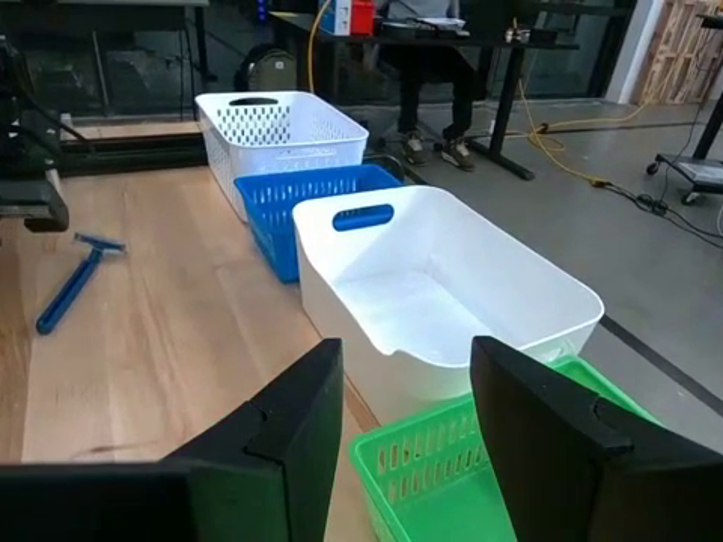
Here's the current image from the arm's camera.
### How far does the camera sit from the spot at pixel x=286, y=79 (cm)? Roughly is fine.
330 centimetres

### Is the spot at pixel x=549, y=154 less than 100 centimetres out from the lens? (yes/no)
no

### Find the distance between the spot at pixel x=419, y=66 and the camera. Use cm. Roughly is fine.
287 centimetres

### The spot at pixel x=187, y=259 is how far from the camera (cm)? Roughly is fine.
44 centimetres

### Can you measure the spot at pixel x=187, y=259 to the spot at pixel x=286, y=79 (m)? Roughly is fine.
3.15 metres

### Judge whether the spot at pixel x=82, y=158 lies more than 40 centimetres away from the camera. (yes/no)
yes

